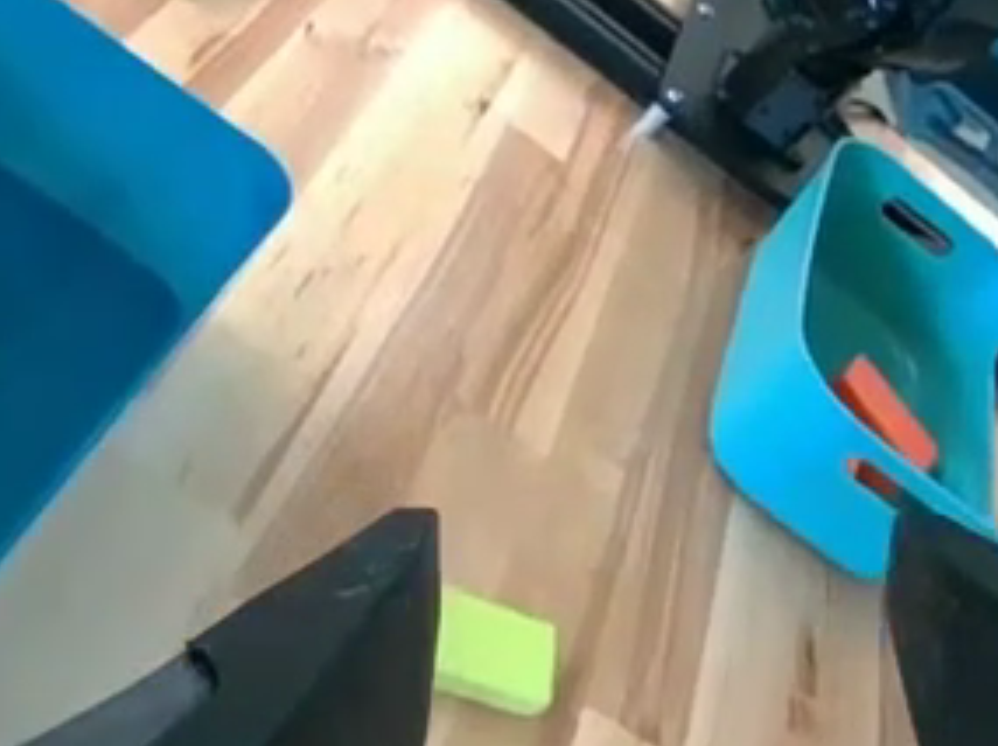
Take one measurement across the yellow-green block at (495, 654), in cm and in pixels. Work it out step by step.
Actual span ≈ 3.0 cm
Edges: (481, 700), (509, 610)
Apparent span = √((509 − 481)² + (700 − 610)²) = 94 px
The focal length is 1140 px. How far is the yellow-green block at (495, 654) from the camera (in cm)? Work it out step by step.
Distance from the camera = focal length × actual span / apparent span = 1140 × 3.0 / 94 = 36.4 cm
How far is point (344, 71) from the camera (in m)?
0.495
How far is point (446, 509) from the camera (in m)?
0.403
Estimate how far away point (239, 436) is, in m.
0.371
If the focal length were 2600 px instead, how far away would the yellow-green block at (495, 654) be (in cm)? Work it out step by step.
Distance from the camera = focal length × actual span / apparent span = 2600 × 3.0 / 94 = 83.0 cm
